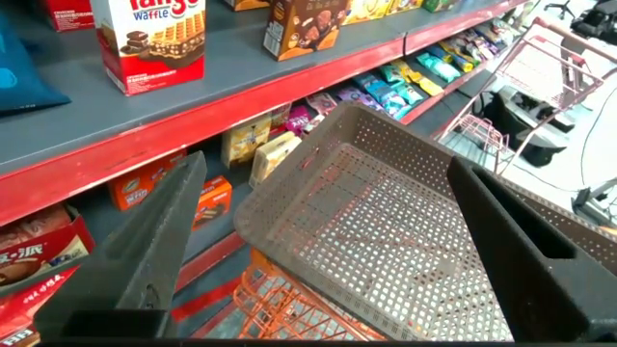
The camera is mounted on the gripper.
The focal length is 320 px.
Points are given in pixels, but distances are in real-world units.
Input: distance point column 210, row 320 and point column 574, row 64
Round it. Tell me briefly.
Output: That's roughly 1.8 m.
Input: Would you say point column 587, row 139 sits under 3.2 m away from the camera?
Output: yes
Input: i need the depth for point column 338, row 258
Round it. Tell me briefly.
Output: 0.4 m from the camera.
Input: How far is point column 210, row 320 from where the picture was taken? Round it. Tell me briefly.
Output: Its depth is about 1.0 m.
